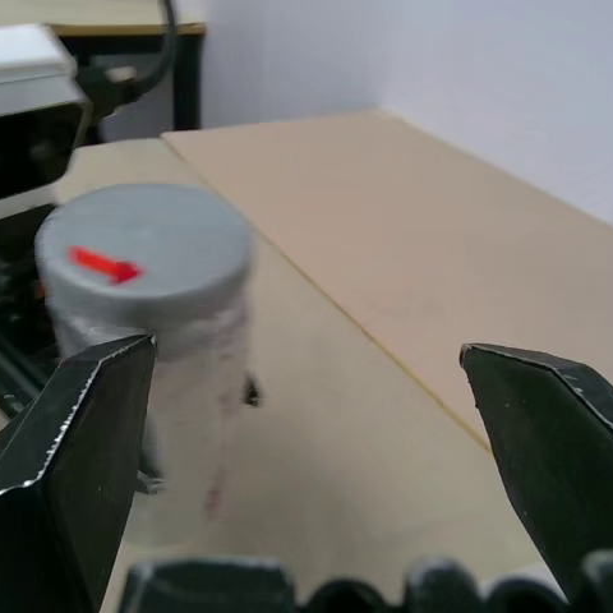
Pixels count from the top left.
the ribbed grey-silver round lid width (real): 5.0 centimeters.
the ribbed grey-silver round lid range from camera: 12.6 centimeters.
